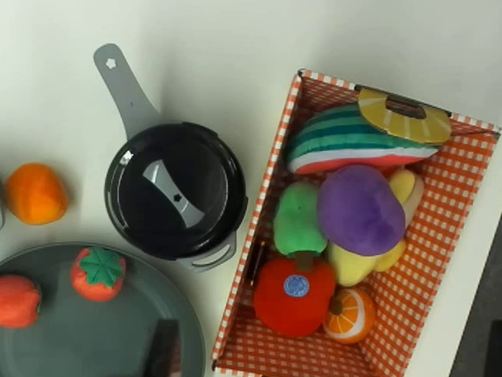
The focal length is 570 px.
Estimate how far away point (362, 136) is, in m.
0.460
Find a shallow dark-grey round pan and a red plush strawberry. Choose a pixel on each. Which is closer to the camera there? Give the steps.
Shallow dark-grey round pan: pixel (36, 362), depth ≈ 59.7 cm
Red plush strawberry: pixel (99, 265), depth ≈ 52.4 cm
Compare the depths: 52.4 < 59.7
Closer to the camera: red plush strawberry
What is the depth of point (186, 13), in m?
0.510
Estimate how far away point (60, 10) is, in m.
0.500
